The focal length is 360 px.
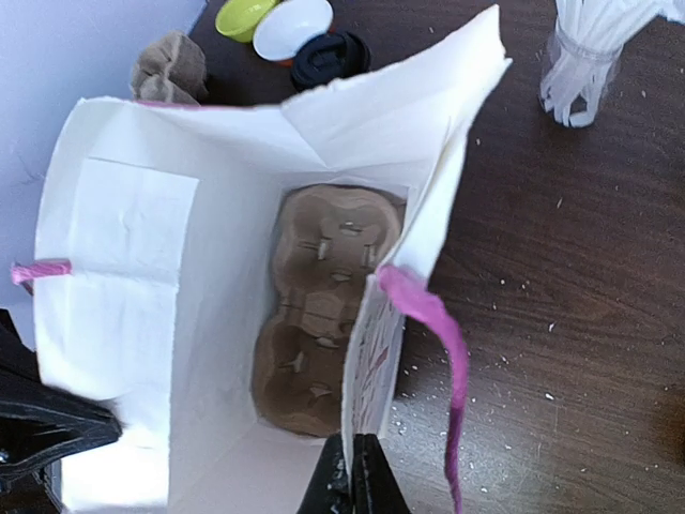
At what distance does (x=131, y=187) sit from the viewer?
102 mm

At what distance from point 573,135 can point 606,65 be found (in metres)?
0.105

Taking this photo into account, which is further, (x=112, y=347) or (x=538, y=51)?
(x=538, y=51)

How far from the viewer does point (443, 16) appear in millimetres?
402

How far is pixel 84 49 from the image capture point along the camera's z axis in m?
0.470

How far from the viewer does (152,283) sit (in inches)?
4.43

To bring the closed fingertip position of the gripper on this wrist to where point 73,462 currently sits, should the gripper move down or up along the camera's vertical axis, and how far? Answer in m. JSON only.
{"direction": "down", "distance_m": 0.035}

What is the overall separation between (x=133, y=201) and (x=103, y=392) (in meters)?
0.072

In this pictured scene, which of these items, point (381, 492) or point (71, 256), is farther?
point (71, 256)

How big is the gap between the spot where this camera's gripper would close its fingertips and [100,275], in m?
0.096

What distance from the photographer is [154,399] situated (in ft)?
0.390

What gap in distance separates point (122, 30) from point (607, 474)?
99.9 centimetres

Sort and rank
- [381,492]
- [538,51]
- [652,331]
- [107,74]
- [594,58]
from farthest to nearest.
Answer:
1. [107,74]
2. [538,51]
3. [652,331]
4. [594,58]
5. [381,492]

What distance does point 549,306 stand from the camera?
31.2 cm

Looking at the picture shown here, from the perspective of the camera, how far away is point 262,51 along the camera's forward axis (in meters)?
0.429

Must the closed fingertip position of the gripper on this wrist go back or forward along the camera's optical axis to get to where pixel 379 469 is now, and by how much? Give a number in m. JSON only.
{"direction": "back", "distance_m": 0.021}

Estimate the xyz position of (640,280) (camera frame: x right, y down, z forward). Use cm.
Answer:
(29.2, 2.6, 28.0)

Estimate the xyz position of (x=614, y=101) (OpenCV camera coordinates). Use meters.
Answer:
(0.304, -0.174, 0.310)

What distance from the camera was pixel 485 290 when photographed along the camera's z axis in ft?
1.109

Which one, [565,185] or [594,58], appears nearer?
[594,58]

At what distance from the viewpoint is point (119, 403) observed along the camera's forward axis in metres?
0.111

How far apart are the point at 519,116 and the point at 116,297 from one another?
1.307 feet

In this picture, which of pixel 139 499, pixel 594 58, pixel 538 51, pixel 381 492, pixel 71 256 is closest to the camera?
pixel 381 492

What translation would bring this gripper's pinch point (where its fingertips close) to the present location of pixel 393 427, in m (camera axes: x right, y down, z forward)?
(0.046, 0.125, 0.254)

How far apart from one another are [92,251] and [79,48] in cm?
65.7

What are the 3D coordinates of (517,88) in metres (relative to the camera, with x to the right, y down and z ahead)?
(0.194, -0.189, 0.355)

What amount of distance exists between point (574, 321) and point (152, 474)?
354 millimetres
